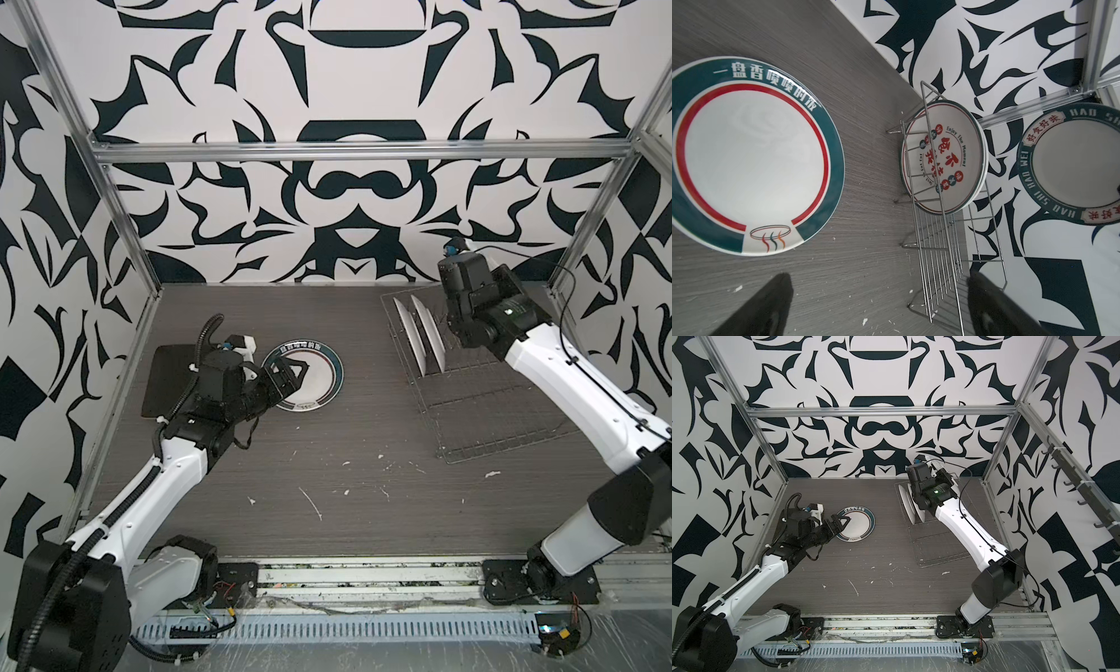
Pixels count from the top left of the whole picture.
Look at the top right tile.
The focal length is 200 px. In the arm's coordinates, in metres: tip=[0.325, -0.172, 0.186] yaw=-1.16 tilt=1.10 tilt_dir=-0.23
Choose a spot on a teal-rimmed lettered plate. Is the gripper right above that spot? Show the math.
Teal-rimmed lettered plate: pixel (1085, 163)
Going straight down, the gripper lands at: (740, 266)
Offset right in the picture ≈ 0.400 m
Offset up in the picture ≈ 0.138 m
Picture right, in the arm's axes = (cos(yaw), sin(yaw)) = (cos(-1.16), sin(-1.16)) = (0.399, -0.917)
Picture up, in the arm's axes = (-sin(yaw), cos(yaw)) = (0.917, 0.399)
Move = offset right × picture right + offset up × picture up = 0.400 × (0.399, -0.917) + 0.138 × (0.917, 0.399) = (0.286, -0.312) m
Goal = tip + move = (0.325, -0.172) + (0.286, -0.312) = (0.611, -0.484) m
Distance to move = √(0.286² + (-0.312)²) = 0.423 m
Lined up (within 0.02 m)? 0.423 ≥ 0.02, so no
